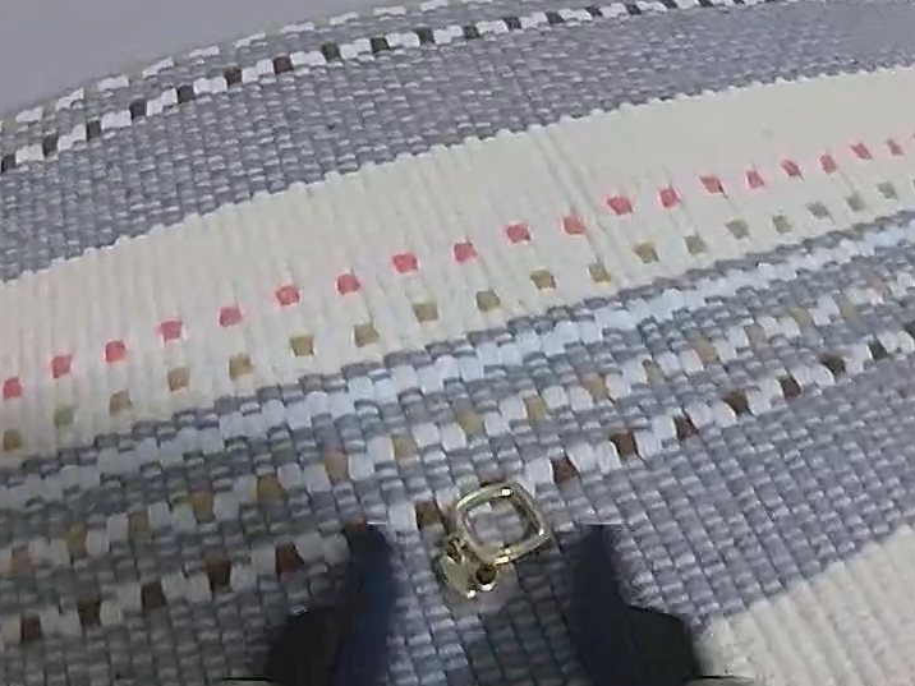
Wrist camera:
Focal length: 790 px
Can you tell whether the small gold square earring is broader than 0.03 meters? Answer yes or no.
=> No.
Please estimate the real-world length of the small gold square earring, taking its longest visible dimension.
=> I'd put the small gold square earring at 0.021 meters.
